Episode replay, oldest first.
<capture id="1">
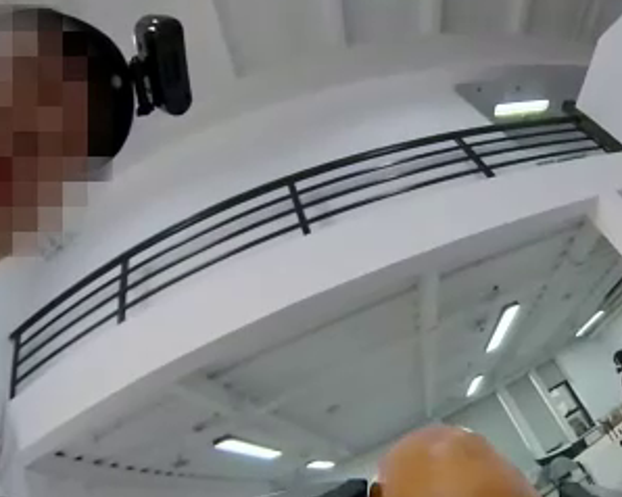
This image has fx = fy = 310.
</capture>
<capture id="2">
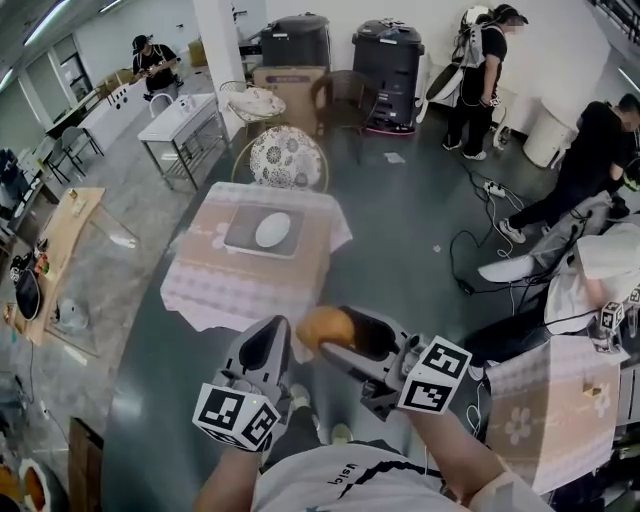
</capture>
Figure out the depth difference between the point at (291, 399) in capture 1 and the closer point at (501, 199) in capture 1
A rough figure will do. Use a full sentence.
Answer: The depth gap between the point at (501, 199) in capture 1 and the farther point at (291, 399) in capture 1 is 1.2 m.
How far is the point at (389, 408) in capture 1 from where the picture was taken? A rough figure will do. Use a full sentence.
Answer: In camera coordinates, the point at (389, 408) in capture 1 has a depth of 4.1 m.
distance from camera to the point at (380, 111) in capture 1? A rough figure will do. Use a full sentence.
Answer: The z-distance from the camera to the point at (380, 111) in capture 1 is 3.3 m.
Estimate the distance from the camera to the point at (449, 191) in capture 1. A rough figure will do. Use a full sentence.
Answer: From the lens, the point at (449, 191) in capture 1 is about 2.0 m away.
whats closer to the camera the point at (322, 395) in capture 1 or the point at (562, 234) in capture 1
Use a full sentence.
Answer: In the comparison between the point at (322, 395) in capture 1 and the point at (562, 234) in capture 1, the closer to the camera is the point at (562, 234) in capture 1.
